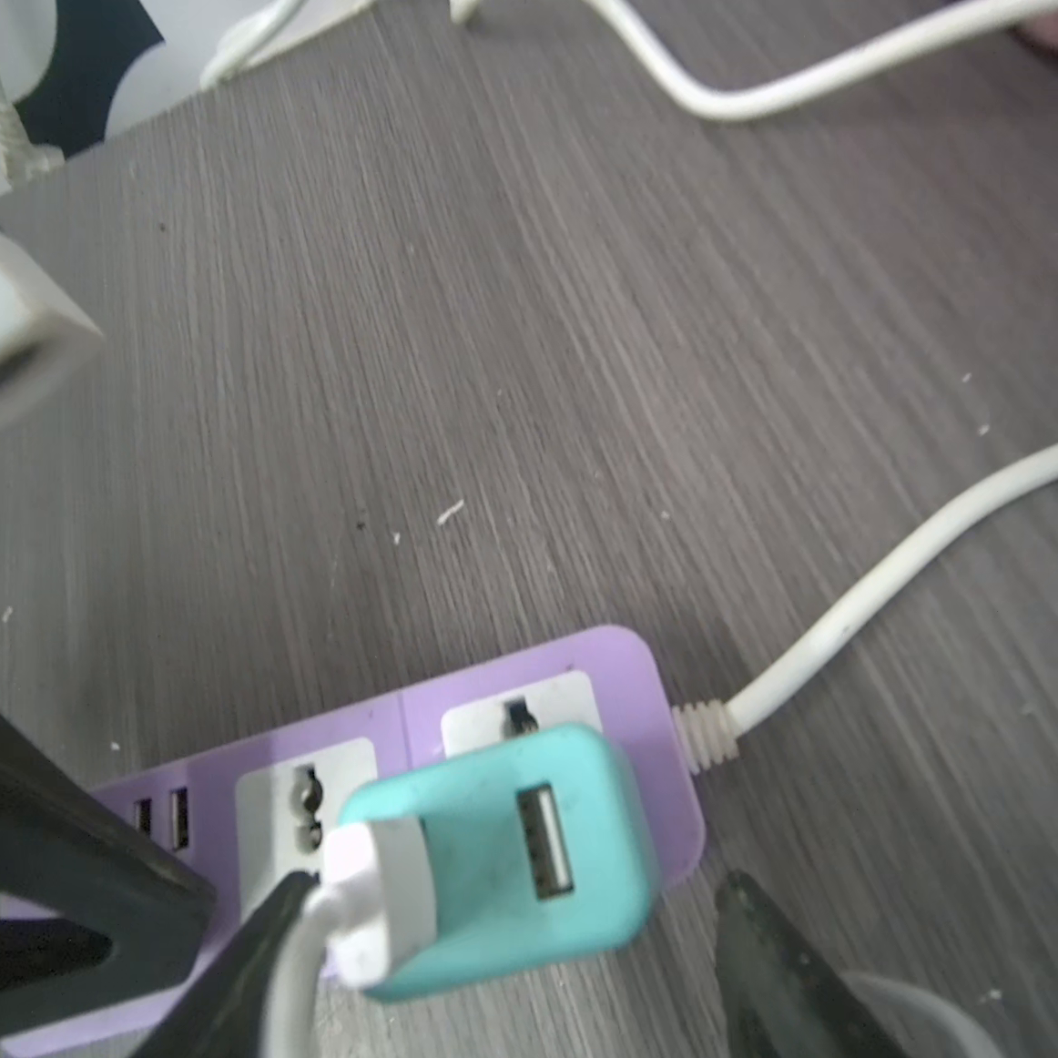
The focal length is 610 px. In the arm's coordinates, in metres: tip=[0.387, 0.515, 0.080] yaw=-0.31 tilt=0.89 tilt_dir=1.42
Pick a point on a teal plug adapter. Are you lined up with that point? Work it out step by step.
Teal plug adapter: pixel (527, 809)
Where the gripper would land, going straight down: (543, 899)
Gap right in the image ≈ 0.001 m
Gap up in the image ≈ 0.012 m
Image right, in the arm's axes = (cos(yaw), sin(yaw)) = (cos(-0.31), sin(-0.31)) = (0.952, -0.305)
Image up, in the arm's axes = (-sin(yaw), cos(yaw)) = (0.305, 0.952)
Move = gap right × image right + gap up × image up = 0.001 × (0.952, -0.305) + 0.012 × (0.305, 0.952) = (0.005, 0.011) m
Target = tip + move = (0.387, 0.515) + (0.005, 0.011) = (0.392, 0.526) m
Distance to move = √(0.005² + 0.011²) = 0.012 m
Lined up (within 0.02 m)? 0.012 < 0.02, so yes
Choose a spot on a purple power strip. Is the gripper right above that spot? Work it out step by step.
Purple power strip: pixel (400, 718)
Where the gripper would land, going straight down: (543, 899)
Gap right in the image ≈ -0.036 m
Gap up in the image ≈ 0.030 m
Image right, in the arm's axes = (cos(yaw), sin(yaw)) = (cos(-0.31), sin(-0.31)) = (0.952, -0.305)
Image up, in the arm's axes = (-sin(yaw), cos(yaw)) = (0.305, 0.952)
Move = gap right × image right + gap up × image up = -0.036 × (0.952, -0.305) + 0.030 × (0.305, 0.952) = (-0.025, 0.040) m
Target = tip + move = (0.387, 0.515) + (-0.025, 0.040) = (0.362, 0.555) m
Distance to move = √((-0.025)² + 0.040²) = 0.047 m
Lined up (within 0.02 m)? 0.047 ≥ 0.02, so no
